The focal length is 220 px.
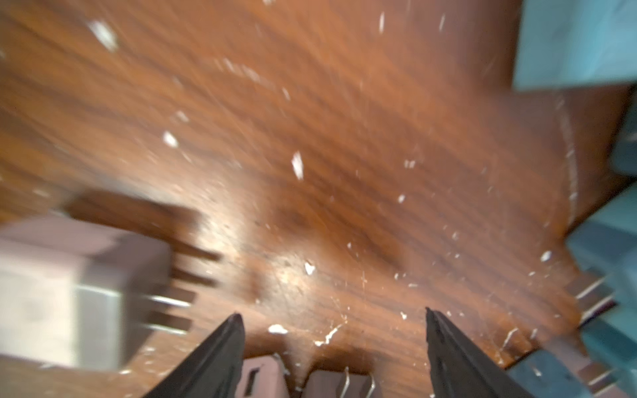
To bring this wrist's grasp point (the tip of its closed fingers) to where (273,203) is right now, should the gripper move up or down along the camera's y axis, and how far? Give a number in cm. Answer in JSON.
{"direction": "up", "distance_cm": 4.9}

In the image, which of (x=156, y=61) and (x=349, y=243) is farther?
(x=349, y=243)

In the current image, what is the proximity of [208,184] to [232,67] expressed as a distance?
4.2cm

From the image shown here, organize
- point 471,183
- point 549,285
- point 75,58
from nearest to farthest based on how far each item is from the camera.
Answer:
point 75,58 < point 471,183 < point 549,285

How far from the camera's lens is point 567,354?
14.0 cm

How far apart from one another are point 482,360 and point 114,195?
5.34 inches

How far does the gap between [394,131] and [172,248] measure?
0.343ft

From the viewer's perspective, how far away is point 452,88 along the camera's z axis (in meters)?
0.087

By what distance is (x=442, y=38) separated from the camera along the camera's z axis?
8.2 cm

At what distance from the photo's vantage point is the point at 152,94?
7.9 cm

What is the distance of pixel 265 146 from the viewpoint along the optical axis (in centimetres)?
8.7

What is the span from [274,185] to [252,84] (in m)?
0.036

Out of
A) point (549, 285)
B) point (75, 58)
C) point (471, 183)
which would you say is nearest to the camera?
point (75, 58)

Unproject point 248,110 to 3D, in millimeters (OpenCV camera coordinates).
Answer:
(-27, -31, 83)

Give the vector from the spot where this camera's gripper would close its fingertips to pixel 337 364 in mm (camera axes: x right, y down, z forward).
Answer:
(4, 35, 31)

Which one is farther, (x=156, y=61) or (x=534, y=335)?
(x=534, y=335)

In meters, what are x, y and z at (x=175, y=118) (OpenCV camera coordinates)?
(-0.054, -0.028, 0.082)

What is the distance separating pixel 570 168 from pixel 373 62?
102 mm

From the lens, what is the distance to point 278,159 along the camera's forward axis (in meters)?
0.089

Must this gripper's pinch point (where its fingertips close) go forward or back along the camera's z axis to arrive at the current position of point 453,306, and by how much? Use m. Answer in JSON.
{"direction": "forward", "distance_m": 0.026}

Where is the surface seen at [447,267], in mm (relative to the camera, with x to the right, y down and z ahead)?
(63, 32, 112)

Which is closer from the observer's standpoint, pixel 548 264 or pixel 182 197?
pixel 182 197

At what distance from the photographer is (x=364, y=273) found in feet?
0.358

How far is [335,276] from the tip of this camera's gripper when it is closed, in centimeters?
2.1

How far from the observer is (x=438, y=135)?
0.301 feet

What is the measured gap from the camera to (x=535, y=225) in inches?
4.29

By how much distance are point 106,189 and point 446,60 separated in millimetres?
138
